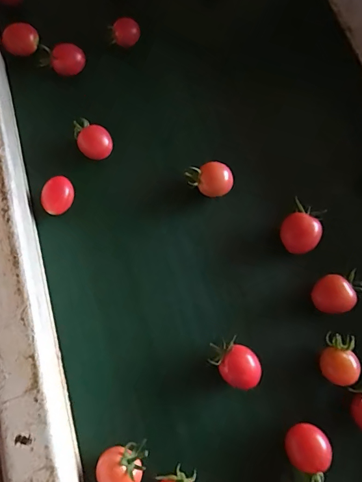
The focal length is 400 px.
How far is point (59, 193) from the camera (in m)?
0.31
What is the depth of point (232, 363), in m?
0.26
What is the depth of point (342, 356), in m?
0.26
